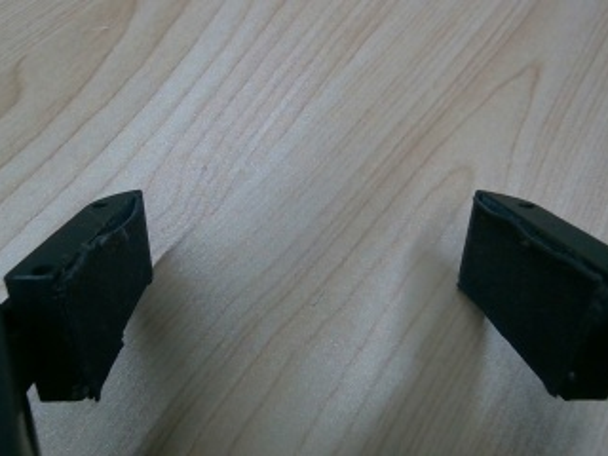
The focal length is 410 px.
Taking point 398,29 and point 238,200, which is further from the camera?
point 398,29

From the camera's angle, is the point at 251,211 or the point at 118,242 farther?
the point at 251,211

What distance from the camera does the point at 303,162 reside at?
117 mm

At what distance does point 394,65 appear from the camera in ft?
0.44

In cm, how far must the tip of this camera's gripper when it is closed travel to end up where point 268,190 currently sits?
1.0

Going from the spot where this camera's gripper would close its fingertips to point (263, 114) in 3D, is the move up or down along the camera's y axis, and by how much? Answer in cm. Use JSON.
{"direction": "up", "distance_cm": 2.9}

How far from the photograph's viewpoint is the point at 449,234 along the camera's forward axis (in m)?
0.11

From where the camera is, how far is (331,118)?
124mm

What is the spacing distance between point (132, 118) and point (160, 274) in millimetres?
51

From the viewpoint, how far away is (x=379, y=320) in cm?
10.0

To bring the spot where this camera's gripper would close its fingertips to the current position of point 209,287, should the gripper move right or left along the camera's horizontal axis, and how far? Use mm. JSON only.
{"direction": "left", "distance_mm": 21}

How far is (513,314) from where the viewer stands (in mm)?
81

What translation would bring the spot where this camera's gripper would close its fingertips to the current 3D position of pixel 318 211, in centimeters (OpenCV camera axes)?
(0.6, 0.0, 0.3)

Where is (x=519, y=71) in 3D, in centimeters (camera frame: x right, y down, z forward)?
(6.9, -5.0, 13.6)

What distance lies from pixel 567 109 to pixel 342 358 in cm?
10.3

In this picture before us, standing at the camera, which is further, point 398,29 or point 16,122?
point 398,29

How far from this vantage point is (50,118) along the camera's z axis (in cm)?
11.8

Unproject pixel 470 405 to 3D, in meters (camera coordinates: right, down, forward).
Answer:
(0.037, 0.039, 0.093)

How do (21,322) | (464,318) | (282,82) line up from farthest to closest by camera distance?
1. (282,82)
2. (464,318)
3. (21,322)

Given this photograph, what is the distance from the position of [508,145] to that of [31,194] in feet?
0.44

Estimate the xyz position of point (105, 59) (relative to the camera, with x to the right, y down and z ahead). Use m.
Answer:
(-0.064, -0.054, 0.129)

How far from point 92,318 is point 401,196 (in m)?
0.08

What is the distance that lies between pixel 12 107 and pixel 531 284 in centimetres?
14.4

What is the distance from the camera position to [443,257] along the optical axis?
107 mm

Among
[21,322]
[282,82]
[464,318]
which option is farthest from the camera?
[282,82]

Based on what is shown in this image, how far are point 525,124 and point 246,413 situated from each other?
0.11m

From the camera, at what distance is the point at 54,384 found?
6.4cm
